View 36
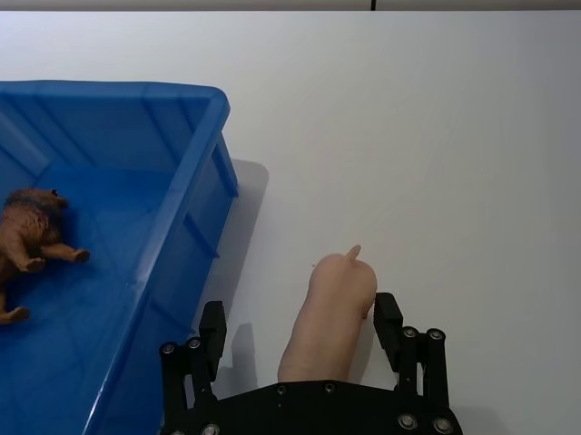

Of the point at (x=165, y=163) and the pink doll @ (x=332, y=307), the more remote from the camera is the point at (x=165, y=163).
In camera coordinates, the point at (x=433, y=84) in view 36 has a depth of 28.6 centimeters.
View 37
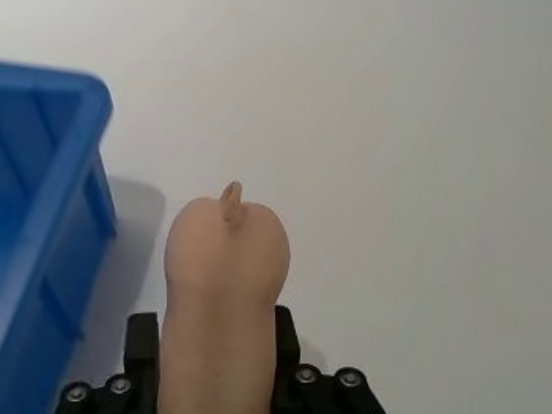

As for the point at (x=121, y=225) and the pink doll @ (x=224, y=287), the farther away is the point at (x=121, y=225).
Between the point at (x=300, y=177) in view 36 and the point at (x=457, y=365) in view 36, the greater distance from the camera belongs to the point at (x=300, y=177) in view 36.
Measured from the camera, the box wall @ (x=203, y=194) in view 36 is 19.4 centimeters away.
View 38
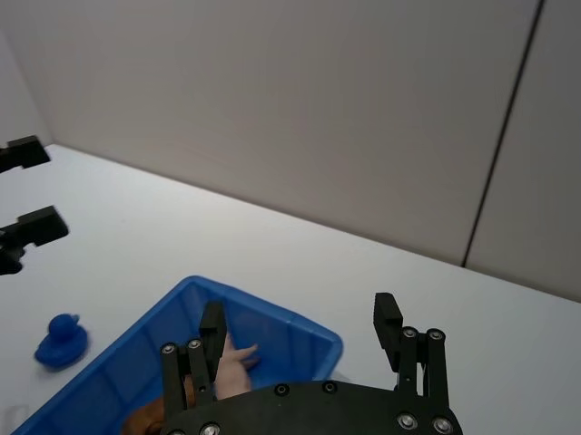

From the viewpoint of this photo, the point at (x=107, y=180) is 70.5 centimeters away.
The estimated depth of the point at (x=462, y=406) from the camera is 31.5 centimeters.
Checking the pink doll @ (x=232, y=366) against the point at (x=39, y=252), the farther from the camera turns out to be the point at (x=39, y=252).
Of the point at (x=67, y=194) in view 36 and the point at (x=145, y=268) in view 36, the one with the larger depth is the point at (x=67, y=194) in view 36.
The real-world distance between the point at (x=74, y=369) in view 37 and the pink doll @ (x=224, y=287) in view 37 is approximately 10.9 centimeters.
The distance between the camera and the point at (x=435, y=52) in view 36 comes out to 30.8 centimeters.
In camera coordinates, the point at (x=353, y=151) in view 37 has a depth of 29.3 centimeters.
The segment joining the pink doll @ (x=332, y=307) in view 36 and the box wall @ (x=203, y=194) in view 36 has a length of 9.4 centimeters.
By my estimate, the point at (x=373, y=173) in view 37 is 28.5 centimeters from the camera.
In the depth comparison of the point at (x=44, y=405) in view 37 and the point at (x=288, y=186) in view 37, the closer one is the point at (x=44, y=405) in view 37.
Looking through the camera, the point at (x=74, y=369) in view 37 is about 22.6 centimeters away.
